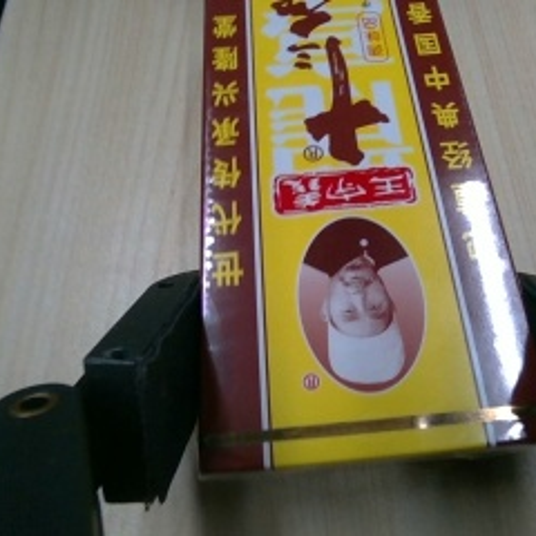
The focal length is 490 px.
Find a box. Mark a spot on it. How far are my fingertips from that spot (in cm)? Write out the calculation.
Where the fingertips would meet: pixel (348, 296), depth ≈ 11.2 cm
Box: pixel (371, 362), depth ≈ 7.6 cm
Forward = object depth - fingertip depth = 7.6 - 11.2 = -3.6 cm
Right of the fingertips ≈ 0.1 cm
Down from the fingertips ≈ 0.8 cm
Distance = √(forward² + right² + down²) = √((-3.6)² + 0.1² + 0.8²) = 3.7 cm
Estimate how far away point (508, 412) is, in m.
0.07
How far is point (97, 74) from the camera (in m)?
0.14
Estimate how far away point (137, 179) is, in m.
0.12
